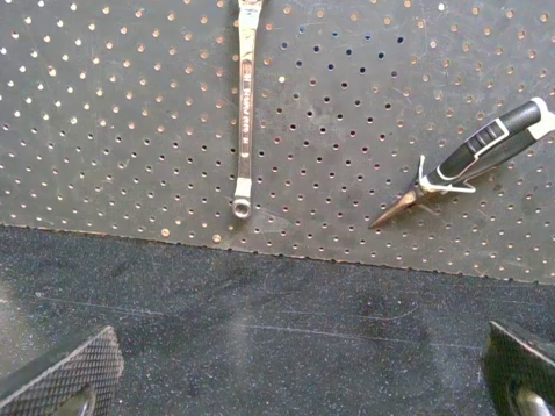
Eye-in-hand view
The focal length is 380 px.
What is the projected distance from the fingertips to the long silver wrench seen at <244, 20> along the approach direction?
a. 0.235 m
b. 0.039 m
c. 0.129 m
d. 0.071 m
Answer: a. 0.235 m
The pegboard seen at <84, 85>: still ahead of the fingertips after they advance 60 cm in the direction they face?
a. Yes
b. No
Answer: b. No
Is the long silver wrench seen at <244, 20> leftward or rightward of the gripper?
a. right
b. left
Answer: b. left
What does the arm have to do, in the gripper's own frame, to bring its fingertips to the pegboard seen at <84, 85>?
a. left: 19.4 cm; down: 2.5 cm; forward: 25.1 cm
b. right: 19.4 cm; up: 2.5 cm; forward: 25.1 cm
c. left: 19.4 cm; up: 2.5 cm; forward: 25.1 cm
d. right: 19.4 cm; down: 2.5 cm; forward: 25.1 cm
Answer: c. left: 19.4 cm; up: 2.5 cm; forward: 25.1 cm
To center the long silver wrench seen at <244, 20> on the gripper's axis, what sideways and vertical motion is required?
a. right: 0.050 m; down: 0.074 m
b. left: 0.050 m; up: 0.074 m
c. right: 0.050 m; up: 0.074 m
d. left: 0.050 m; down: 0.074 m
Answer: b. left: 0.050 m; up: 0.074 m
